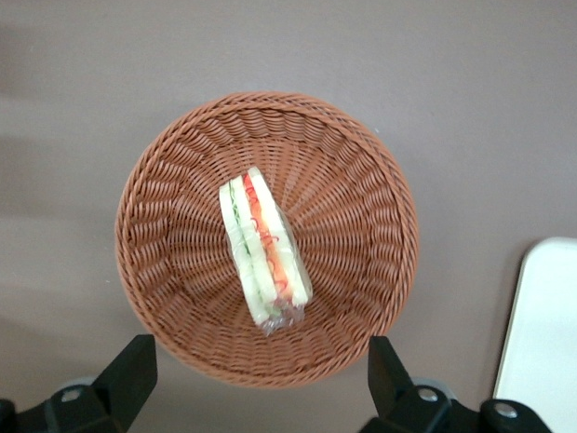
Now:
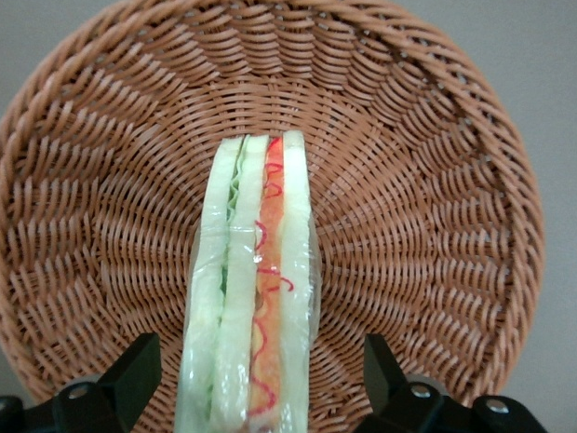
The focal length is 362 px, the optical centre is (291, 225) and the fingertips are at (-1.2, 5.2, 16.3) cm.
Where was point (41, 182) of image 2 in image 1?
[141, 248]
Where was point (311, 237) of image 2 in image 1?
[280, 214]
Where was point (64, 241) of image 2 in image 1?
[162, 276]
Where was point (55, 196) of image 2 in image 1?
[149, 253]
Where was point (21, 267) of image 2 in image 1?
[148, 295]
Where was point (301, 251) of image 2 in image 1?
[276, 221]
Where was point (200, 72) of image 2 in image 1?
[193, 159]
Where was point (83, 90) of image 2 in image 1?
[145, 194]
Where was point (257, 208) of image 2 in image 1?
[249, 211]
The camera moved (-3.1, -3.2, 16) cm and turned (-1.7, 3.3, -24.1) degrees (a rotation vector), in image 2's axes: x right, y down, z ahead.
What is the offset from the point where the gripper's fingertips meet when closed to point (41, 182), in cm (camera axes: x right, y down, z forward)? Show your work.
In image 1: (141, 248)
Lens distortion: small
Corrected for the turn = (141, 248) rotated by (1.7, -3.3, 24.1) degrees = (122, 169)
Disparity in x = 122 − 41 = 81 px
Pixels from centre = 122 − 291 = -169 px
Depth = (focal length × move right − pixels from centre × move ahead) / disparity = (362 × (-3.1) − (-169) × 16) / 81 = (-1122.2 − (-2704)) / 81 = 1581.8 / 81 = 19.5 cm
Right of the camera ≈ -13.6 cm
Down from the camera ≈ -2.4 cm
From the fingertips = (right, down, depth) − fingertips = (-13.6, -2.4, 19.5) − (-1.2, 5.2, 16.3) = (-12.4, -7.6, 3.2) cm
Between the fingers? no
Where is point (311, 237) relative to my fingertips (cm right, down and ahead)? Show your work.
In image 1: (280, 214)
Lens distortion: small
Corrected for the turn = (280, 214) rotated by (1.7, -3.3, 24.1) degrees = (267, 196)
Disparity in x = 267 − 311 = -44 px
Pixels from centre = 267 − 291 = -24 px
Depth = (focal length × move right − pixels from centre × move ahead) / disparity = (362 × (-3.1) − (-24) × 16) / (-44) = (-1122.2 − (-384)) / (-44) = -738.2 / (-44) = 16.8 cm
Right of the camera = (x − centre x) × depth / focal length = (311 − 291) × 16.8 / 362 = 0.9 cm
Down from the camera = (y − centre y) × depth / focal length = (237 − 225) × 16.8 / 362 = 0.6 cm
From the fingertips = (right, down, depth) − fingertips = (0.9, 0.6, 16.8) − (-1.2, 5.2, 16.3) = (2.1, -4.6, 0.5) cm
Between the fingers? no
